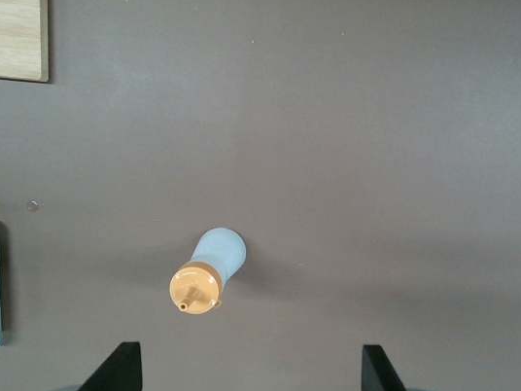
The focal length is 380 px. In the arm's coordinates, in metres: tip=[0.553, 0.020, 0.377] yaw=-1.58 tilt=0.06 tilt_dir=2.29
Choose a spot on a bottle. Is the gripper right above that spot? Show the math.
Bottle: at (195, 287)
Where the gripper would land: (281, 215)
Offset right in the picture: about -0.085 m
Offset up in the picture: about -0.050 m
Picture right, in the arm's axes = (cos(yaw), sin(yaw)) = (cos(-1.58), sin(-1.58)) = (-0.009, -1.000)
Picture up, in the arm's axes = (-sin(yaw), cos(yaw)) = (1.000, -0.009)
Move = offset right * picture right + offset up * picture up = -0.085 * (-0.009, -1.000) + (-0.050) * (1.000, -0.009) = (-0.049, 0.085) m
Goal = tip + move = (0.553, 0.020) + (-0.049, 0.085) = (0.504, 0.105) m
Length of the move = sqrt((-0.049)^2 + 0.085^2) = 0.098 m
Lined up (within 0.02 m)? 0.098 >= 0.02, so no
